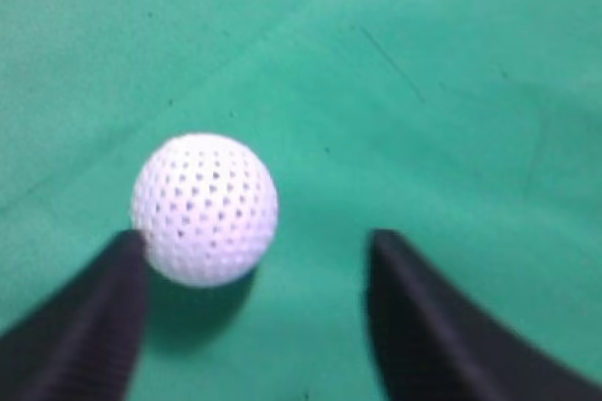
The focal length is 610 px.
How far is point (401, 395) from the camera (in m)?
0.098
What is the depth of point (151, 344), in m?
0.192
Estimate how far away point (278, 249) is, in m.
0.195
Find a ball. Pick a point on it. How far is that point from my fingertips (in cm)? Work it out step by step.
Where the fingertips would meet: at (262, 276), depth: about 12.0 cm
Ball: at (205, 209), depth: about 15.4 cm
Forward = object depth - fingertip depth = 15.4 - 12.0 = 3.4 cm
Right of the fingertips: about -1.4 cm
Down from the fingertips: about -0.8 cm
Straight-line distance = sqrt(forward^2 + right^2 + down^2) = sqrt(3.4^2 + (-1.4)^2 + (-0.8)^2) = 3.8 cm
